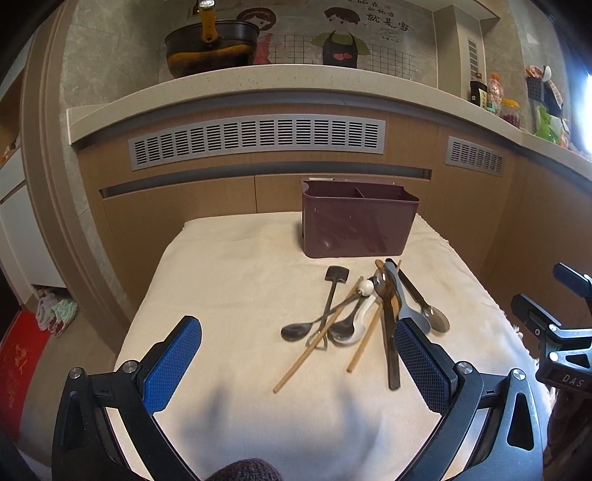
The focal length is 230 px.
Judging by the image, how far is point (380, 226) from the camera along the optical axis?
33.5 centimetres

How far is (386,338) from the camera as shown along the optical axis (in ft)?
0.753

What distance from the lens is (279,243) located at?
39.7 cm

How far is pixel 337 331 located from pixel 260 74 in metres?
0.445

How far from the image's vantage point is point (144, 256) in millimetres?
546

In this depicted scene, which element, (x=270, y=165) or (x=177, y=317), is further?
(x=270, y=165)

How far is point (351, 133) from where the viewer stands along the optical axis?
0.430m

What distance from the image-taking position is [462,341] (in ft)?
0.693

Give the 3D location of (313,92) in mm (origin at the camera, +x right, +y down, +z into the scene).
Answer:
(34, -317, 377)

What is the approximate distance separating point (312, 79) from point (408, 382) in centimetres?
49.5

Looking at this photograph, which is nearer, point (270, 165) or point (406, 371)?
point (406, 371)

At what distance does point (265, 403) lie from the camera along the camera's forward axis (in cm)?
17.4

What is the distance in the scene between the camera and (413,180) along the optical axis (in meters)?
0.496

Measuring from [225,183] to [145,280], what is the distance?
0.412 m

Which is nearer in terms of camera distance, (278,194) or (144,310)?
(144,310)

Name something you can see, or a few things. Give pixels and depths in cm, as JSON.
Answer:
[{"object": "cream cloth", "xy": [229, 281], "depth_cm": 31.6}, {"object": "maroon holder", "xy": [359, 226], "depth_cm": 33.3}]

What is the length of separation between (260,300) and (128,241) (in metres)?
0.495

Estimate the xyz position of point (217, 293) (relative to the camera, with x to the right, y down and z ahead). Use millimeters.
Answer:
(-108, 60, 295)
